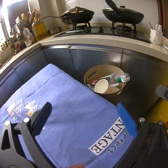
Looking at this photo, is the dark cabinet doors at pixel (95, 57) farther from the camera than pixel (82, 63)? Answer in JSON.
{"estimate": false}

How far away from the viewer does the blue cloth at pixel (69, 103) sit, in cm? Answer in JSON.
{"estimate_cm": 26.7}

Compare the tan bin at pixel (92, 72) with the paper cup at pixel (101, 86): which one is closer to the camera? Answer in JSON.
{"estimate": "paper cup"}

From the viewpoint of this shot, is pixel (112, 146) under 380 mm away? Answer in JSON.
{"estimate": true}

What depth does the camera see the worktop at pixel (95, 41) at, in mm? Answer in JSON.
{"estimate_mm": 398}

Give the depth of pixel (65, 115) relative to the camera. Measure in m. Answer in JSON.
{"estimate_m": 0.244}

